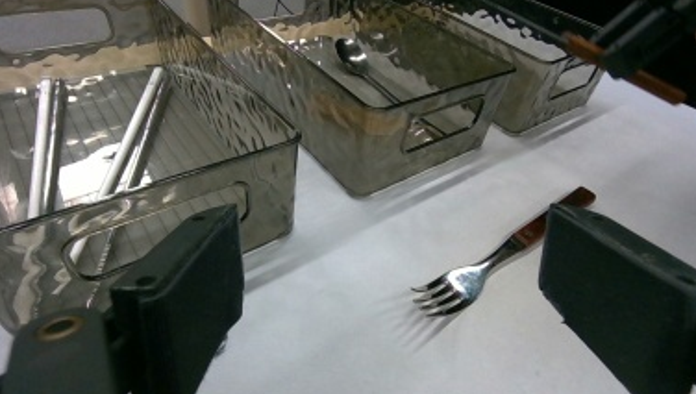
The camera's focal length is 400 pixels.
Operator: Say the depth of the point at <337, 156>. Use millimetres. No need to be exact. Answer in JSON.
Robot: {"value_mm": 291}
Operator: What distance is the point at <545, 37> from the camera at? Use millimetres. No need to be exact. Answer in JSON.
Robot: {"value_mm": 473}
Operator: I'd like to know the distance between the point at <545, 37> and the point at <43, 280>. Use millimetres. No need to be exact. Answer in JSON.
Robot: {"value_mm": 524}
Operator: At what distance from the camera does the point at <337, 322> appear? Use millimetres. No need to be exact. Answer in JSON.
Robot: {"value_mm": 221}
Operator: Give me the range from the camera to the point at <65, 232>. Use millimetres. No need to be exact. Answer in JSON.
Robot: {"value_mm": 165}
Operator: Estimate how far from the lens the point at <419, 80> is. Use millimetres. No need to be exact. Answer in JSON.
Robot: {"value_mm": 405}
